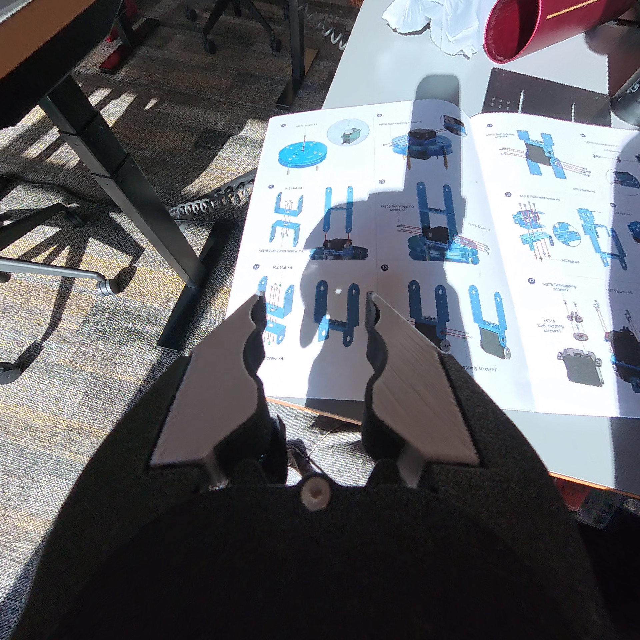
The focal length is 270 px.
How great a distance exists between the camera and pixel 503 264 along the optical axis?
203 millimetres

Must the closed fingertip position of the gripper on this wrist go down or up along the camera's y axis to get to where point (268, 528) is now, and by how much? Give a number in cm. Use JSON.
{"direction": "down", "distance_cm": 5.1}

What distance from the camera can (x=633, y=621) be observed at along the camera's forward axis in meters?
0.223

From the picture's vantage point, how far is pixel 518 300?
0.193m

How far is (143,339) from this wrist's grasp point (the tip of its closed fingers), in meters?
1.019

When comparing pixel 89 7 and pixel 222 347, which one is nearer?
pixel 222 347

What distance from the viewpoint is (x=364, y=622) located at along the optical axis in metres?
0.038

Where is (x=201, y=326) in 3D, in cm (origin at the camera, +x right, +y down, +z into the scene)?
(-43.0, 2.5, 97.8)

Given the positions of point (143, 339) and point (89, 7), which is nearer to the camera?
point (89, 7)

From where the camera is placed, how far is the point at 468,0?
0.274 meters

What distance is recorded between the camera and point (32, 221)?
0.976 metres

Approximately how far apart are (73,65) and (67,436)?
952mm

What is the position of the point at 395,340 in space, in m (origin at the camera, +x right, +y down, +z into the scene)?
(0.028, 0.007, 0.099)

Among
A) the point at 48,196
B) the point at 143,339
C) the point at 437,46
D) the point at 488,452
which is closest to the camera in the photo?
the point at 488,452

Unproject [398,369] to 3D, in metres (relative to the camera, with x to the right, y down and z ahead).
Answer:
(0.025, 0.016, 0.086)

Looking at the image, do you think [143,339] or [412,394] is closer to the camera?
[412,394]

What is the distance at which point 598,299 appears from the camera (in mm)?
199

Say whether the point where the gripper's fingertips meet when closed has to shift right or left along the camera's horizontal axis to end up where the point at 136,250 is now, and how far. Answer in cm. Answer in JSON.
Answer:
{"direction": "left", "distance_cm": 74.4}

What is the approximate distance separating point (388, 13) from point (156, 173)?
51.33 inches

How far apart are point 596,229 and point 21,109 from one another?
684mm

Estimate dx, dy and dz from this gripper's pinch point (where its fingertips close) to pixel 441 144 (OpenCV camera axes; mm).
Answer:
(109, -144, 89)

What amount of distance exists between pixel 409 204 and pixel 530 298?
114mm

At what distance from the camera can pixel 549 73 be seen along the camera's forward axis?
0.312m

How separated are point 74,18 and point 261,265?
541mm

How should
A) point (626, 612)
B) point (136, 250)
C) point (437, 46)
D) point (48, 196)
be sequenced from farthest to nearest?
point (48, 196), point (136, 250), point (437, 46), point (626, 612)

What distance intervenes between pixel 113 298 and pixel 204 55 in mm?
1612

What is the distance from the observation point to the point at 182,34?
65.89 inches
